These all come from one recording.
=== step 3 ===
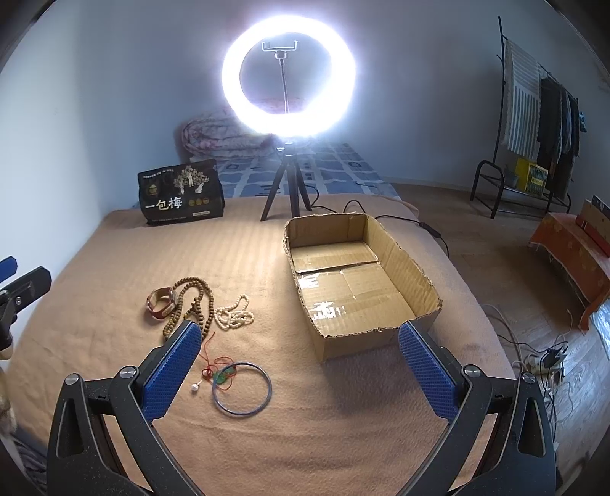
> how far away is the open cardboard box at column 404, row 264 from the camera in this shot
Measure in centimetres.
34.3 centimeters
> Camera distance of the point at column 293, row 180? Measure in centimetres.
48.4 centimeters
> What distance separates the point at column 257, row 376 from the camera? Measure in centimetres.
25.2 centimeters
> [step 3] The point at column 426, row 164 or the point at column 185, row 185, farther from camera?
the point at column 426, row 164
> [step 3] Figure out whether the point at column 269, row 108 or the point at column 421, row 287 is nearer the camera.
the point at column 421, row 287
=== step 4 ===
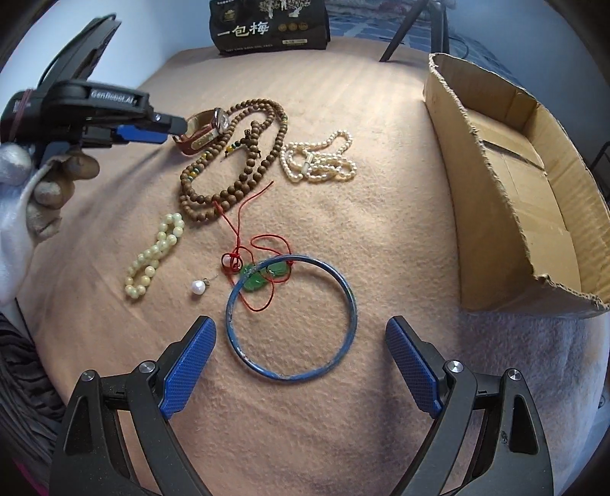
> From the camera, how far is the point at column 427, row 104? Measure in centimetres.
18.9 centimeters
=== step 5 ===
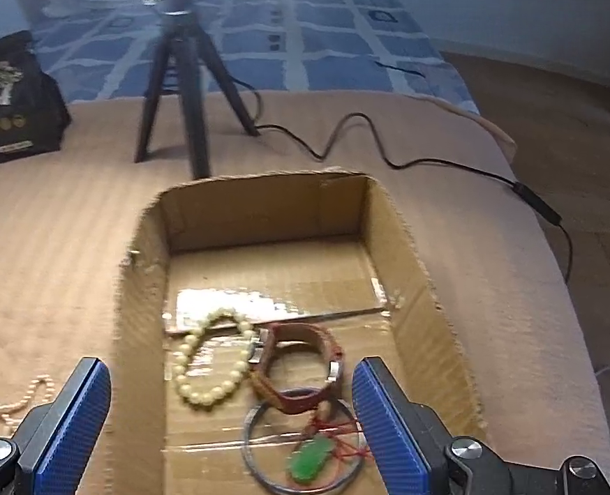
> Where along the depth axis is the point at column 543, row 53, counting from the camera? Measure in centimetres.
150.1 centimeters
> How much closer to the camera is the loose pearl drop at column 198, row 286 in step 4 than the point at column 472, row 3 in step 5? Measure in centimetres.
126.0 centimeters
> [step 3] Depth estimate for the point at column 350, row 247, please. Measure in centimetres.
45.8 centimeters
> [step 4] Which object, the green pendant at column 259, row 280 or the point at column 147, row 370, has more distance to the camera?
the green pendant at column 259, row 280
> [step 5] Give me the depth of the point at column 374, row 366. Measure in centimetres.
11.1 centimeters
